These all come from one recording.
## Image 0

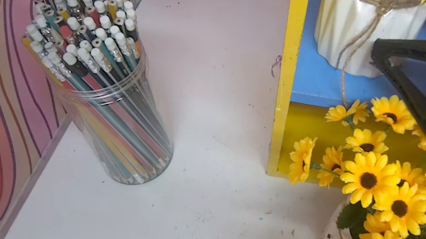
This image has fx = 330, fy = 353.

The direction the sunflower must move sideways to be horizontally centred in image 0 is left.
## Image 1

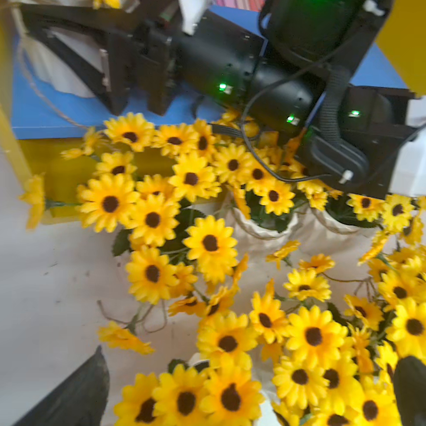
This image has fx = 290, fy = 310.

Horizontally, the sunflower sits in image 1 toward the left.
